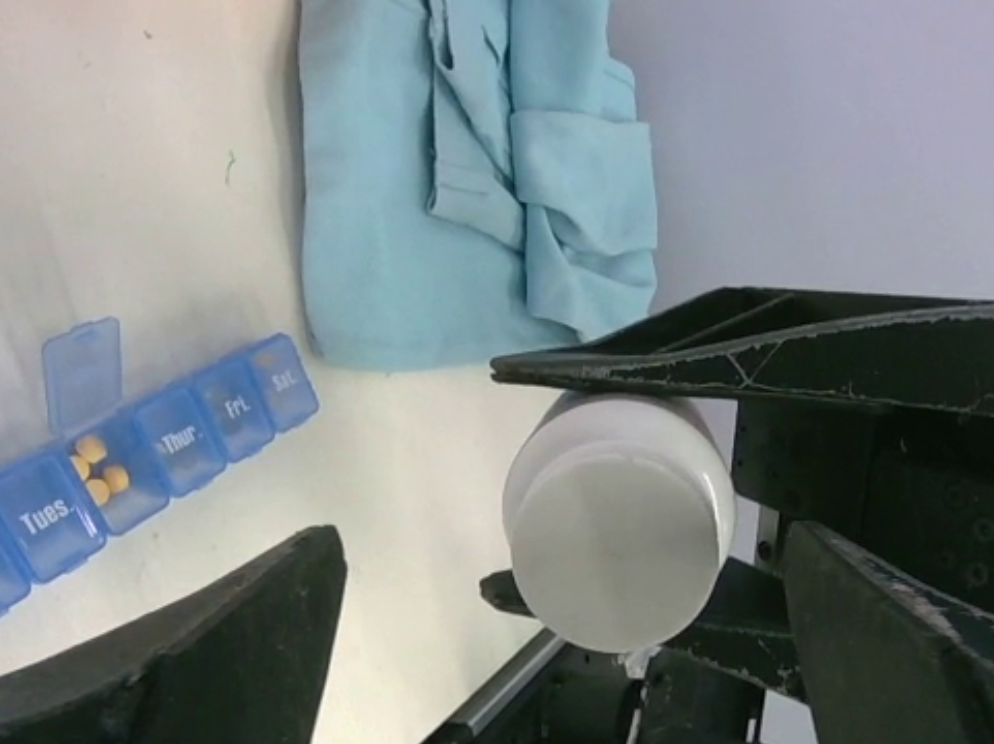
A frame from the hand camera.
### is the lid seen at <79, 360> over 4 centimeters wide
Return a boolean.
False

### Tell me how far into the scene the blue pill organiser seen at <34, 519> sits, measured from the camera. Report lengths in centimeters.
25.8 centimeters

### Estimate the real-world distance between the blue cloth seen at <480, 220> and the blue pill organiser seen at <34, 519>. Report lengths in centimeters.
32.4 centimeters

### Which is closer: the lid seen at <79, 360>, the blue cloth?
The lid

